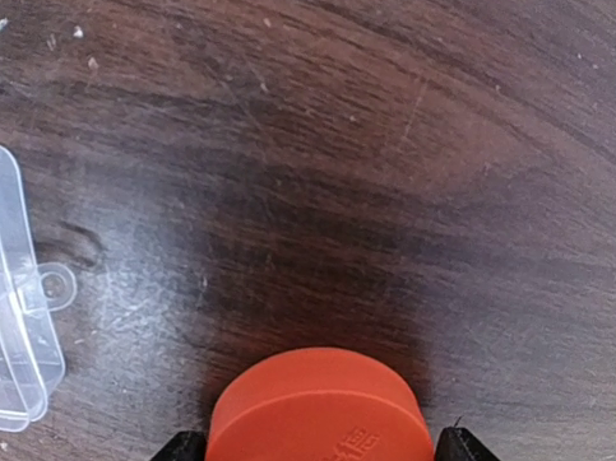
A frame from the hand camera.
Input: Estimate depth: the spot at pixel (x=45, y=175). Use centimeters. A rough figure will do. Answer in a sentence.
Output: That's 8 centimeters.
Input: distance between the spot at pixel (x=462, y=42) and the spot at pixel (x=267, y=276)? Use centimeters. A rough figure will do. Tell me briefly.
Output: About 6 centimeters.
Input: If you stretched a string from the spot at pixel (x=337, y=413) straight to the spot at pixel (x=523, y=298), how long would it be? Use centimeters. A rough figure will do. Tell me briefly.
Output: 5 centimeters or so.
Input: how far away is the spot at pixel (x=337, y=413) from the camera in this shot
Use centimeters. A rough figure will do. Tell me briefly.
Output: About 8 centimeters from the camera.
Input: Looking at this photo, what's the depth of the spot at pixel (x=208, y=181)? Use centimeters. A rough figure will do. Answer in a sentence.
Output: I'd estimate 8 centimeters.
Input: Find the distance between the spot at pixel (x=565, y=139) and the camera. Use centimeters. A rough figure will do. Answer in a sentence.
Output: I'd say 9 centimeters.
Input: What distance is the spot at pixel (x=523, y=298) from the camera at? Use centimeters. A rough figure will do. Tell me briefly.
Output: Approximately 10 centimeters.
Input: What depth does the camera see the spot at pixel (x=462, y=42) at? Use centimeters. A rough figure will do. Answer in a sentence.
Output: The spot at pixel (x=462, y=42) sits about 8 centimeters away.
